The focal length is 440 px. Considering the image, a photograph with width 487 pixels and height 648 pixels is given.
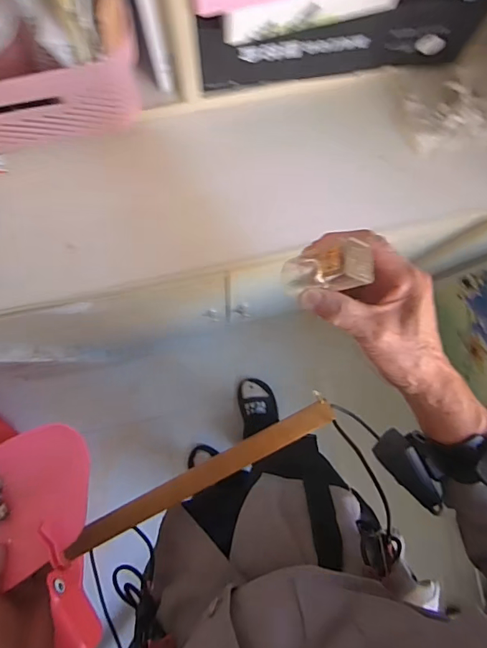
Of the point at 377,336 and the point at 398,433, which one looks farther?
the point at 398,433

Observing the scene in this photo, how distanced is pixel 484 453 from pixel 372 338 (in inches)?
5.05

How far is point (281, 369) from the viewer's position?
1346 mm

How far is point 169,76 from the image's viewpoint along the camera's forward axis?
1.633ft

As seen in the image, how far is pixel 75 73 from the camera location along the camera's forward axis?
0.42 m

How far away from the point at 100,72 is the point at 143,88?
100 mm

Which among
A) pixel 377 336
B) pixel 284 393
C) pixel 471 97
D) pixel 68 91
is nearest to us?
pixel 377 336

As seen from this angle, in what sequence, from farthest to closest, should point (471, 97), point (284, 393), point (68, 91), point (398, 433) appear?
point (284, 393) > point (471, 97) > point (68, 91) > point (398, 433)

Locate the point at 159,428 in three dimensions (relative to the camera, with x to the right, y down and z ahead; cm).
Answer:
(-24.1, 30.2, 127.9)

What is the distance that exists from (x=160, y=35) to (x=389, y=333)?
0.36m

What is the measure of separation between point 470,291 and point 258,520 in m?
0.79

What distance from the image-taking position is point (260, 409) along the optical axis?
131.7 cm

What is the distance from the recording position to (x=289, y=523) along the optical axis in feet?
1.55

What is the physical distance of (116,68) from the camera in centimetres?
43.7

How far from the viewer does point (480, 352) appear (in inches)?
40.39

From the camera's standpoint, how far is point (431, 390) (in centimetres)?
34.8

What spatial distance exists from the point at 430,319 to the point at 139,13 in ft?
1.24

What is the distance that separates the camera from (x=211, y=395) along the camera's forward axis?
132.6 centimetres

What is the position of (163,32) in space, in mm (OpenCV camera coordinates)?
(-77, -282, 430)

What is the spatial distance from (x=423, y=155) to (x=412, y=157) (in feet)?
0.04

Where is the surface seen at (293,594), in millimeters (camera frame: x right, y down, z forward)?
(38, 209, 343)

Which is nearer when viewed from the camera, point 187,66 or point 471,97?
point 187,66

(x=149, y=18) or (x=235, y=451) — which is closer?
(x=149, y=18)
